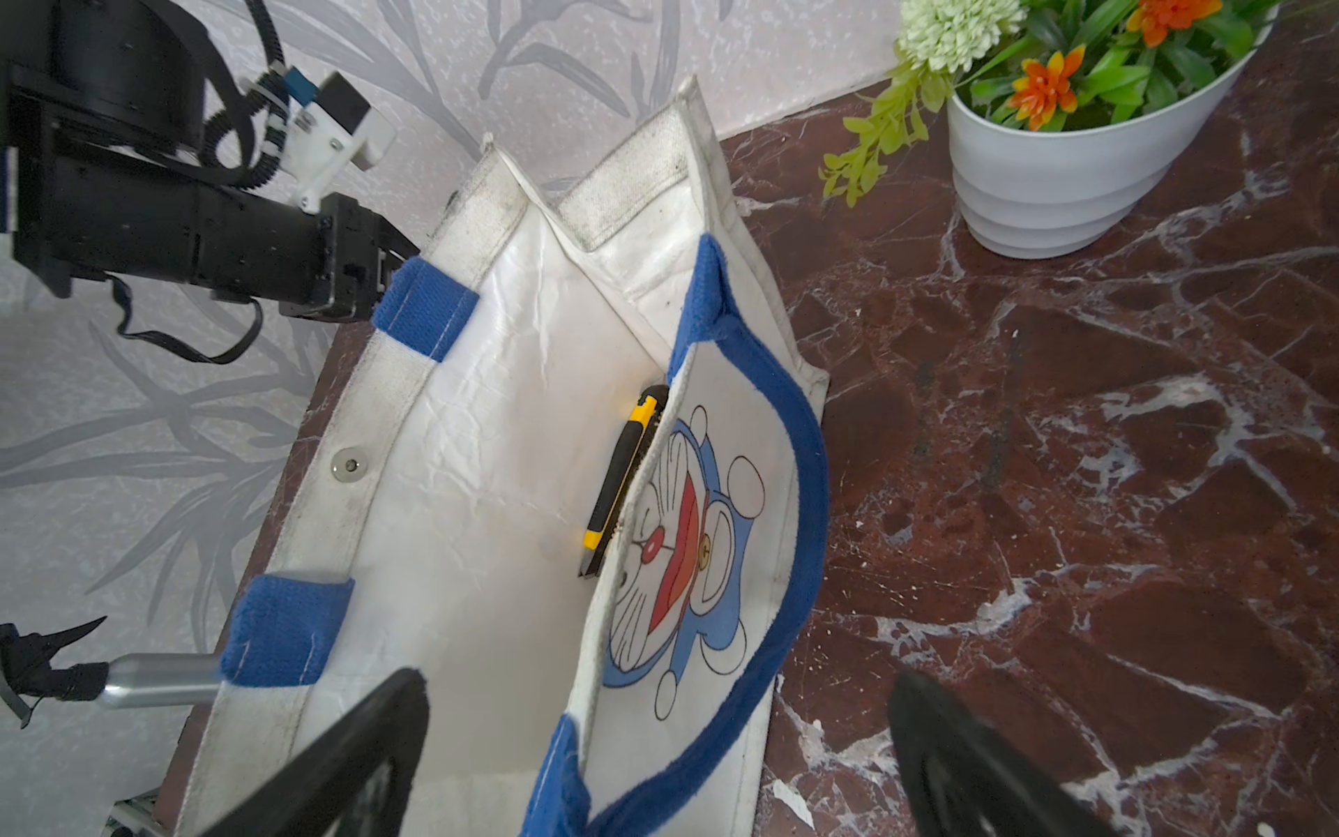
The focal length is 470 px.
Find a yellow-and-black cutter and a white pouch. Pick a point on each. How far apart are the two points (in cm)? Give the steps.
Yellow-and-black cutter: at (634, 440), depth: about 37.7 cm
White pouch: at (704, 614), depth: about 28.4 cm
Offset in the image plane: about 10.5 cm
Depth offset = 37.7 - 28.4 = 9.3 cm
Straight-line distance = sqrt(offset in the image plane^2 + depth offset^2) = sqrt(10.5^2 + 9.3^2) = 14.0 cm
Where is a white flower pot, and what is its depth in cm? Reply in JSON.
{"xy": [1048, 190], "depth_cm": 26.7}
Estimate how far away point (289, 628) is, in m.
0.189
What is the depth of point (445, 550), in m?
0.252
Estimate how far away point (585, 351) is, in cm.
32.2
